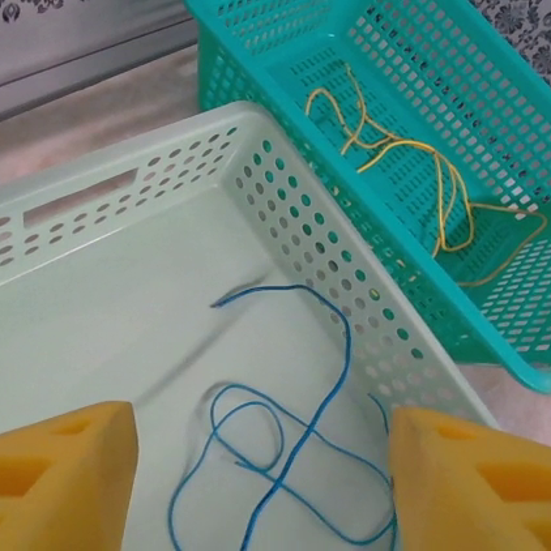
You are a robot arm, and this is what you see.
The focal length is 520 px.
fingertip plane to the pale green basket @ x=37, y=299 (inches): 7
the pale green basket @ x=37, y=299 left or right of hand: left
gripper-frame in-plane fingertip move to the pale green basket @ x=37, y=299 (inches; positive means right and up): [-5, -4]
